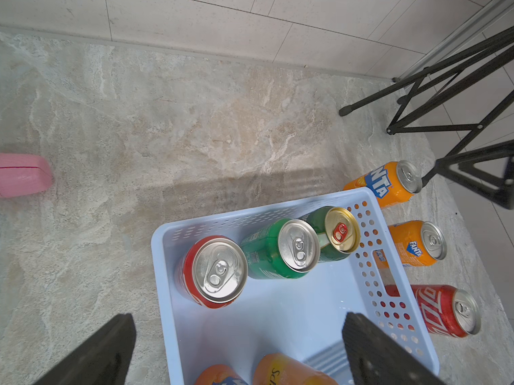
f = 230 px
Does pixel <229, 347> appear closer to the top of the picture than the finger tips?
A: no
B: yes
A

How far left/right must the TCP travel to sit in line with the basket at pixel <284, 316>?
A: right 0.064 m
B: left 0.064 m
A

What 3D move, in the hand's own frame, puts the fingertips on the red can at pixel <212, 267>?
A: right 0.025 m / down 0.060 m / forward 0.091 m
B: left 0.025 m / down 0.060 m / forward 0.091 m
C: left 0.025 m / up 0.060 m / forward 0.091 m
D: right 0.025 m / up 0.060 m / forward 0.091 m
B

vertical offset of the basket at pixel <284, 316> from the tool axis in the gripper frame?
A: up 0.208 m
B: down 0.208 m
B

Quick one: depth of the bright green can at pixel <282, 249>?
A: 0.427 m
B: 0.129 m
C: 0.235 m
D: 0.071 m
C

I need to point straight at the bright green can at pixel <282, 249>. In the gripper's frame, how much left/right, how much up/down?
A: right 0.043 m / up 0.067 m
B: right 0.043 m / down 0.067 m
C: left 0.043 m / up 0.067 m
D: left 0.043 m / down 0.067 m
B

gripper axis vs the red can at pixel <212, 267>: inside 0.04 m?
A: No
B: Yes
A

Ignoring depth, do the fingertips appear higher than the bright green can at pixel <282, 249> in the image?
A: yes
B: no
B

